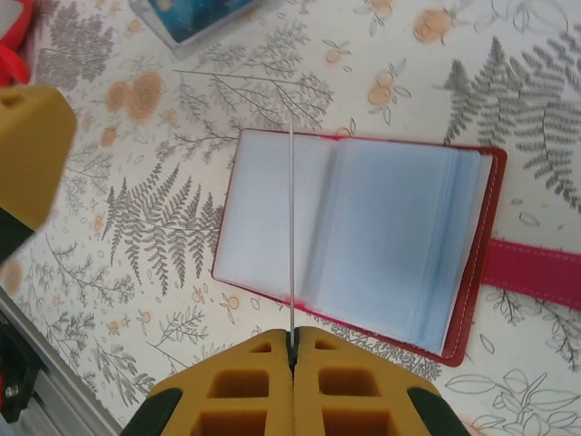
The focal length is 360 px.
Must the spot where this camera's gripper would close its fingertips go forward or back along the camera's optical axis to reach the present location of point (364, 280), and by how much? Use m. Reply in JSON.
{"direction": "forward", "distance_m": 0.093}

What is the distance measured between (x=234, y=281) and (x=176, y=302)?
0.223ft

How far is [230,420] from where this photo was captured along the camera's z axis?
0.059 meters

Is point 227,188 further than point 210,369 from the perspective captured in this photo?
Yes

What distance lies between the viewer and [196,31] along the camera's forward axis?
27.3 centimetres

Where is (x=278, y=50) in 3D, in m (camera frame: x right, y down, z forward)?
(-0.009, -0.114, 0.243)

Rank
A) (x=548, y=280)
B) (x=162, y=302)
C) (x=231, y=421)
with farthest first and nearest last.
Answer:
(x=162, y=302), (x=548, y=280), (x=231, y=421)

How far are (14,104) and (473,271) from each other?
0.595 feet

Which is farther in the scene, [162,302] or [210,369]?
[162,302]

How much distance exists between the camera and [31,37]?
1.459 feet

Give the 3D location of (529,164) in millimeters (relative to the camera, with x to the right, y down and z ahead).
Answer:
(109, -24, 162)

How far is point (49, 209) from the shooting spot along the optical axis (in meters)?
0.109

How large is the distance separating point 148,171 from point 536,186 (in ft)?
0.886

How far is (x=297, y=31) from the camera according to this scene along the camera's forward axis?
0.777 feet

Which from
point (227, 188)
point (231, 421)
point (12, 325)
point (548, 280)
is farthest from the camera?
point (12, 325)

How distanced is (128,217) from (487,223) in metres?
0.270

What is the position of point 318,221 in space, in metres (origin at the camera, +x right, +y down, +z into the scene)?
(0.015, 0.002, 0.204)

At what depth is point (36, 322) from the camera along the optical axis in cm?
36.3

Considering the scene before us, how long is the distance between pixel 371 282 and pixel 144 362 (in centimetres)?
19.6

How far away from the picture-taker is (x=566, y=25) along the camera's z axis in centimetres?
16.1

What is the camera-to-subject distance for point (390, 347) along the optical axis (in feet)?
0.604

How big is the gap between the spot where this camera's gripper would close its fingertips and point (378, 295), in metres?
0.099

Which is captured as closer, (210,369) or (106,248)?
(210,369)

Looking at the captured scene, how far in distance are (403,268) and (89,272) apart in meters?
0.284

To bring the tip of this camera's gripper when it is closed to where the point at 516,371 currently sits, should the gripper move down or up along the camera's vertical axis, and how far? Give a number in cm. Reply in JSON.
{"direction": "down", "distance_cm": 3.4}

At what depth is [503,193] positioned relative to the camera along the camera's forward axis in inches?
6.51

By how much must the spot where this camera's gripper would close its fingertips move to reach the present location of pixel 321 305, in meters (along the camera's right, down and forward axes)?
(0.016, 0.015, 0.105)
